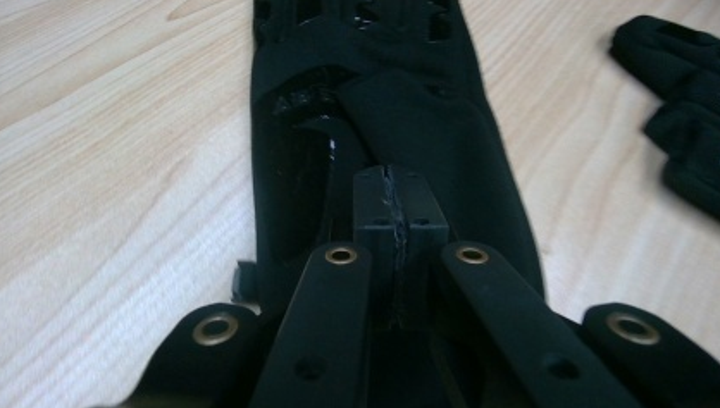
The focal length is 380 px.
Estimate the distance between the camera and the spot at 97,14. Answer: Roughly 6 inches.
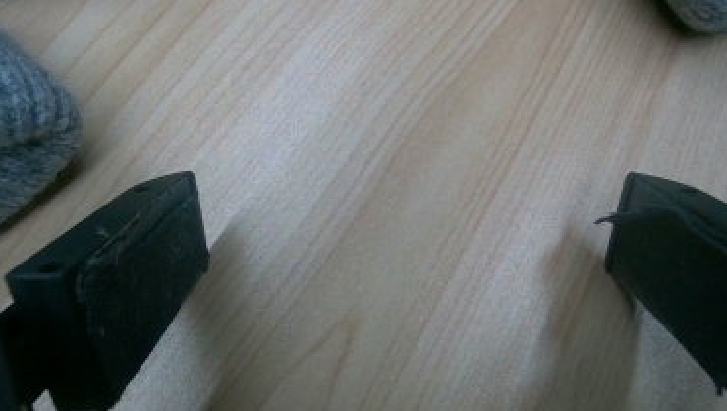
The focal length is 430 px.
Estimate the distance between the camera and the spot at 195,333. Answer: Roughly 4 inches.
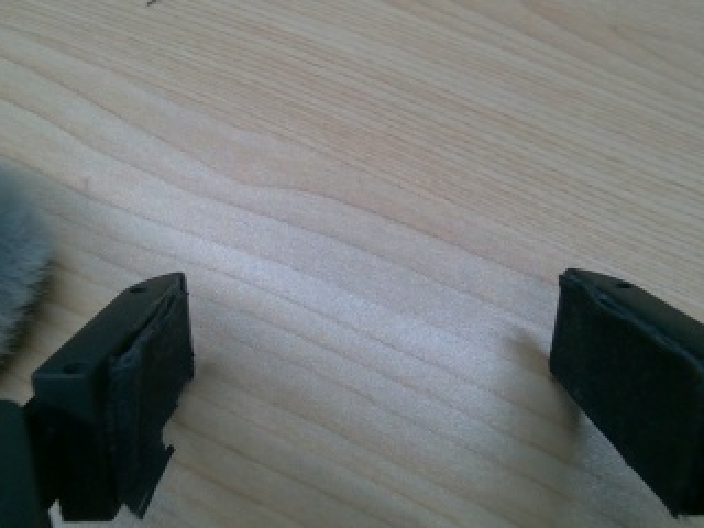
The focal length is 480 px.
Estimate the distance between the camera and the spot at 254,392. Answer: Roughly 4 inches.
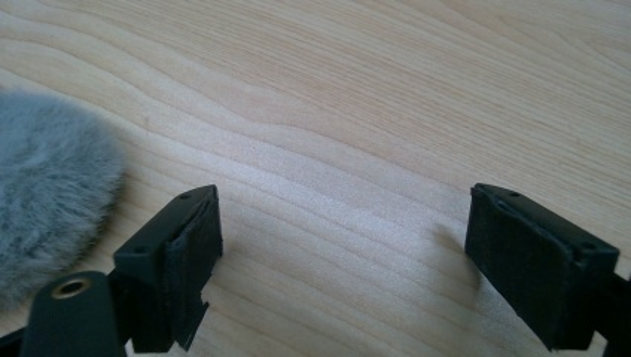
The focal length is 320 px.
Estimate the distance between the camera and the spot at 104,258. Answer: Roughly 4 inches.
